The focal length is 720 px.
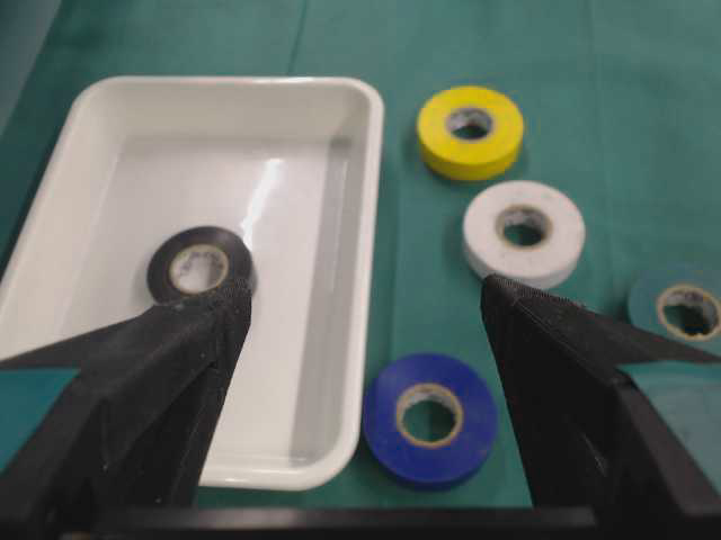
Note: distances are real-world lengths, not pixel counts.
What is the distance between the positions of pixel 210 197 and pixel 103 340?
1.399ft

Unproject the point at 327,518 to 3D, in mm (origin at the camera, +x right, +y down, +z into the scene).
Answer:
(-2, 24, 67)

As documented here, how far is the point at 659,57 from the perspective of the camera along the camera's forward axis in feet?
1.841

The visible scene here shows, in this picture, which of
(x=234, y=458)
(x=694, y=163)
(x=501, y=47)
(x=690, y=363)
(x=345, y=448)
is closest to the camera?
(x=690, y=363)

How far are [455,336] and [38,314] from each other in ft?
0.863

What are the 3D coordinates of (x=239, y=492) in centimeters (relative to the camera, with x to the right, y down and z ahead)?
(-6.2, 12.7, 40.0)

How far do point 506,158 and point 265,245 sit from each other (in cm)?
17.8

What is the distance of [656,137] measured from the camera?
20.39 inches

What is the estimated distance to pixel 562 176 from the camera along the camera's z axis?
0.504m

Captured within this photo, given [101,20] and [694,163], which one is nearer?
[694,163]

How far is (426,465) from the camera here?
1.257ft

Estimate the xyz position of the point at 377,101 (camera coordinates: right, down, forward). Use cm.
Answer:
(1.9, -11.4, 50.2)

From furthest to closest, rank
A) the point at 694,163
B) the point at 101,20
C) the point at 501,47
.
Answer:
the point at 101,20
the point at 501,47
the point at 694,163

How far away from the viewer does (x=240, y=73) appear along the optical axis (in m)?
0.584

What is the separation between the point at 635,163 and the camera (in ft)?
1.660

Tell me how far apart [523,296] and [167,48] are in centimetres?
54.5

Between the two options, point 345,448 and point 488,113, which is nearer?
point 345,448

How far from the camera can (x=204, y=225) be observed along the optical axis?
1.646 ft

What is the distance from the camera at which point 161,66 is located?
1.952ft

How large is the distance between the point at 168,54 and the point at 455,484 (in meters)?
0.422

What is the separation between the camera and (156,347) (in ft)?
0.322

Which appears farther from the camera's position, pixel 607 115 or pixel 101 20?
pixel 101 20

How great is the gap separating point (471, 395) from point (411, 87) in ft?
0.872
